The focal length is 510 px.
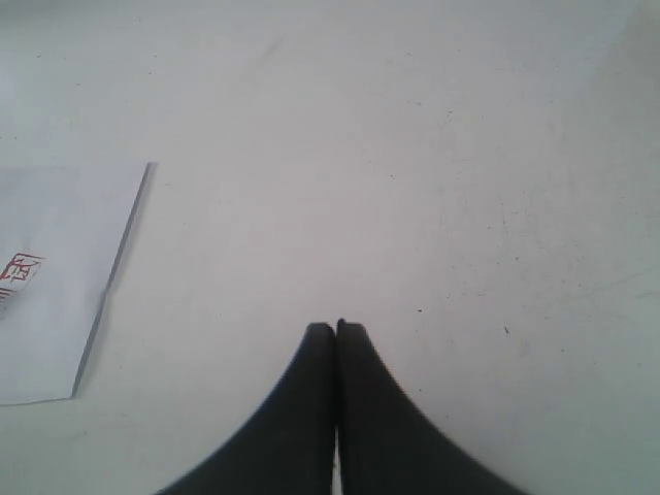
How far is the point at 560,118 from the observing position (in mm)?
334

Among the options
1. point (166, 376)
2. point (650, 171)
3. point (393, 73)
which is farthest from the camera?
point (393, 73)

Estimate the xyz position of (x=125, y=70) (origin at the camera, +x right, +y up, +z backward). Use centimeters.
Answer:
(-15.9, 12.1, -40.1)

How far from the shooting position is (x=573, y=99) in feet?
1.134

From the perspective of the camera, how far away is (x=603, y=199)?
28.6 centimetres

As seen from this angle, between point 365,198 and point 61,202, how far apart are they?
0.182 meters

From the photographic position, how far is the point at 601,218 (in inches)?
10.93

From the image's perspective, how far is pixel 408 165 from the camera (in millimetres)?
313

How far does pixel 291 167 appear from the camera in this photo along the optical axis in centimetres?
31.7

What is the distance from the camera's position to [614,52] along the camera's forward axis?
0.378 metres

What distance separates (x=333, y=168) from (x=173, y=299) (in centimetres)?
12.3

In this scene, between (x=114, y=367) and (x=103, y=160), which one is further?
(x=103, y=160)

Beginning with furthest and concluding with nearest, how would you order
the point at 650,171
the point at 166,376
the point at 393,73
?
the point at 393,73
the point at 650,171
the point at 166,376

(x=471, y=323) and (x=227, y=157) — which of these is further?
(x=227, y=157)

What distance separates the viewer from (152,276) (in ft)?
0.880

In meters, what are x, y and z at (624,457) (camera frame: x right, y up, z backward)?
(0.116, -0.091, -0.201)

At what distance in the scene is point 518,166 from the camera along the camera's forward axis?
12.09 inches

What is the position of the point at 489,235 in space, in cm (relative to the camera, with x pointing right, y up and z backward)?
(8.7, -0.6, -27.4)

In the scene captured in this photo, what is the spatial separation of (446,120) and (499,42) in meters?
0.106

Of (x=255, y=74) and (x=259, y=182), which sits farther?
(x=255, y=74)

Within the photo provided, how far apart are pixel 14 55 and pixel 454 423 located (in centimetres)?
44.0

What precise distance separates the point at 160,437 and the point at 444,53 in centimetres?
32.5

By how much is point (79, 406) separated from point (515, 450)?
18.6 cm
